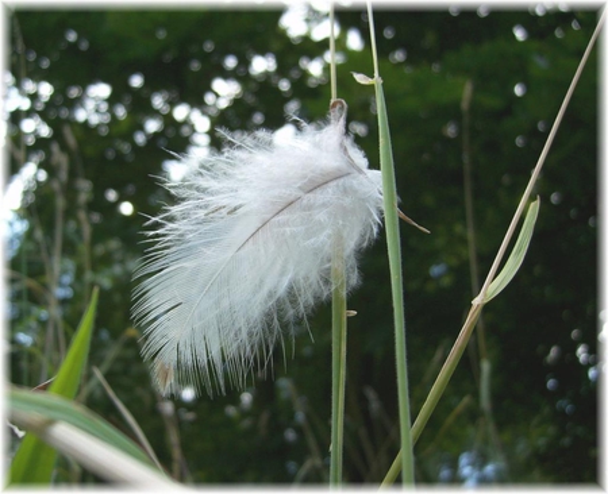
If I'm looking through this camera, how far away is the bamboo-like stem at pixel column 491, row 273? In millimeters, please. A rough figure will do. -> around 181 mm
